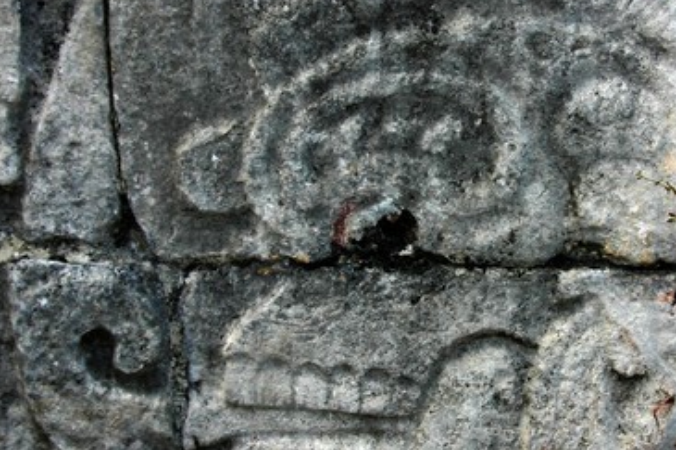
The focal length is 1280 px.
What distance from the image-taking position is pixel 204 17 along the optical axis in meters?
2.41

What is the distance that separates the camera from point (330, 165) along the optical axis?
2437 mm

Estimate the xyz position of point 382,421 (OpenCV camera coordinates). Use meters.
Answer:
(0.09, 0.39, 2.52)

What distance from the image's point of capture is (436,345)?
246 centimetres

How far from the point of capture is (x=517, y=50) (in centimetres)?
238

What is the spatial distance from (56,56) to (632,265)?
1.16 metres

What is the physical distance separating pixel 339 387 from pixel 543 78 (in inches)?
28.1

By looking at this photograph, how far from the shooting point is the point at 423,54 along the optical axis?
2.39 m

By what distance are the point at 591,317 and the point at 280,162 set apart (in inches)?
26.2

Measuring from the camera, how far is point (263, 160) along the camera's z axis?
8.01ft

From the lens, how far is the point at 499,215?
95.6 inches

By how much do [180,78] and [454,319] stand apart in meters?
0.69

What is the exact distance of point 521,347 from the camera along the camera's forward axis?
2.47m

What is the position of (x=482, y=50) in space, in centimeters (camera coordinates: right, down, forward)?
(27, -33, 238)

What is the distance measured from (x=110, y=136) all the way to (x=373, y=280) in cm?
57

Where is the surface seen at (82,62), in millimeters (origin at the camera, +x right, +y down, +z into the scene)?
(-475, -305, 2474)

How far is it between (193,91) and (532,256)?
71 centimetres

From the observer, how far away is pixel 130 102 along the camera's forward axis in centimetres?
245
